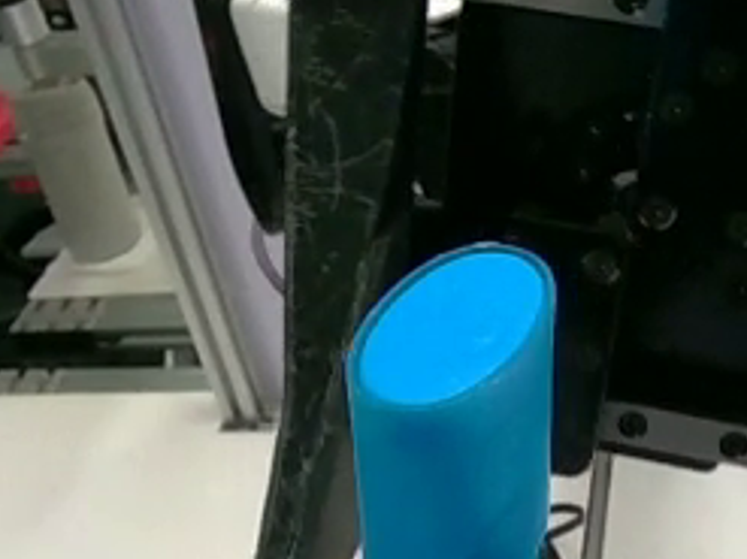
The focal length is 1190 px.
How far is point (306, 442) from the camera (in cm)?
17.6
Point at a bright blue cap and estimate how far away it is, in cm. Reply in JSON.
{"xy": [452, 364], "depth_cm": 10.3}
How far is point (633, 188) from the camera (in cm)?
21.0
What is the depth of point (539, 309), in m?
0.107
